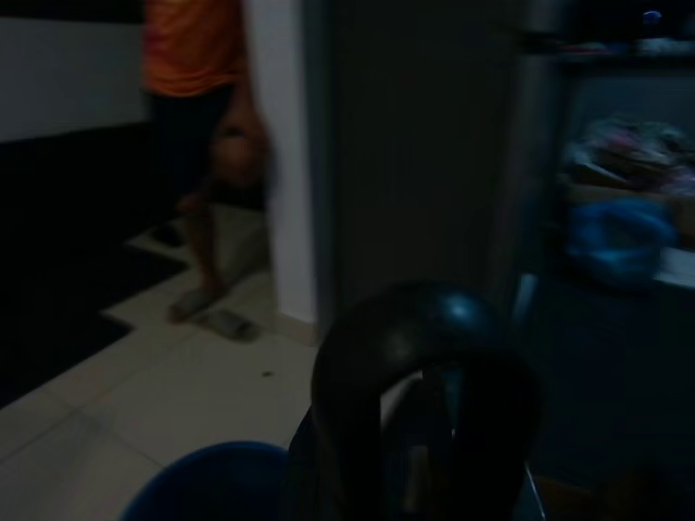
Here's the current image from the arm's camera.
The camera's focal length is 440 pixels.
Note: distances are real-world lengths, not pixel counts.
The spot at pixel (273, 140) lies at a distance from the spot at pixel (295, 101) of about 12.8 centimetres.
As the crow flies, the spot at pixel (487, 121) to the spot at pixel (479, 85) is 7.8 centimetres.
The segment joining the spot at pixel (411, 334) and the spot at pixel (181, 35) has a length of 124.2 centimetres.
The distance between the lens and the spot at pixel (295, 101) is 104.0 centimetres.
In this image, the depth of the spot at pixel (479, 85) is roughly 94.9 centimetres.
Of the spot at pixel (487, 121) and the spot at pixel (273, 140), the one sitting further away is the spot at pixel (273, 140).
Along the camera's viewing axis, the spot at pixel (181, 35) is 108.4 centimetres out.
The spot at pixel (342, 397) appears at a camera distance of 6.7 centimetres.
